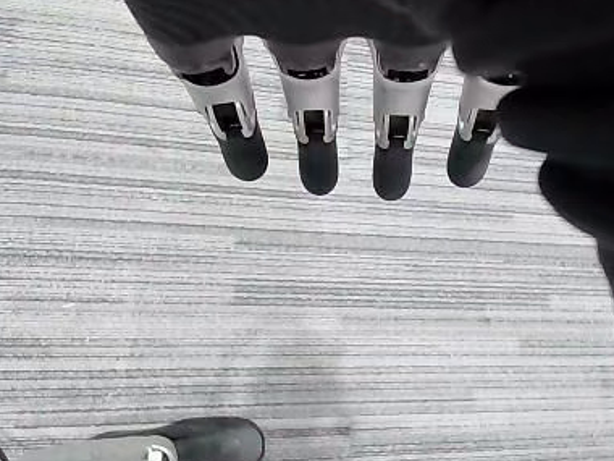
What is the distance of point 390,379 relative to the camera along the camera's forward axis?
1.890ft

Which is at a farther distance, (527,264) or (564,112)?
(527,264)

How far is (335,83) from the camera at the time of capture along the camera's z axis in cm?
15.7

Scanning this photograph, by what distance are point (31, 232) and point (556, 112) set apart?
0.621m

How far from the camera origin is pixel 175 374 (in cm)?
55.9

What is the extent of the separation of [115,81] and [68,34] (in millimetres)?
74

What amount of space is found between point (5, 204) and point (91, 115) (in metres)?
0.136

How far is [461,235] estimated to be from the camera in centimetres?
63.3

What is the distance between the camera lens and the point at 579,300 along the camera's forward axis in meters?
0.629

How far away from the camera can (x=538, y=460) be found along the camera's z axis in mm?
571

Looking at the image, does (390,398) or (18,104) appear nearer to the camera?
(390,398)

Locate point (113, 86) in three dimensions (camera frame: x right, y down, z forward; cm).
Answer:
(-22.0, -16.2, 64.0)

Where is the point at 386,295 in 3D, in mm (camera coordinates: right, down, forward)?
(101, 81, 602)

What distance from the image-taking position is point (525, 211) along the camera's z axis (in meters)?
0.654

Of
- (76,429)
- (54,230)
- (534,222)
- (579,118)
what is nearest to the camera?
(579,118)

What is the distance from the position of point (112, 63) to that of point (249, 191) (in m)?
0.214

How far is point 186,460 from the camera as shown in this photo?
516 millimetres

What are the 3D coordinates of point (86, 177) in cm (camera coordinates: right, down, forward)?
(-24.5, -5.6, 60.9)

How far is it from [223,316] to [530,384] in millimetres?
403

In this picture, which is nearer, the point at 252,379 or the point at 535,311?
the point at 252,379

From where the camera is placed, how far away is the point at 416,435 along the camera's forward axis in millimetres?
562

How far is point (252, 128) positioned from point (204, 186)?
18.03 inches

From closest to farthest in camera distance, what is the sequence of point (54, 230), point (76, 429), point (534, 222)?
point (76, 429)
point (54, 230)
point (534, 222)
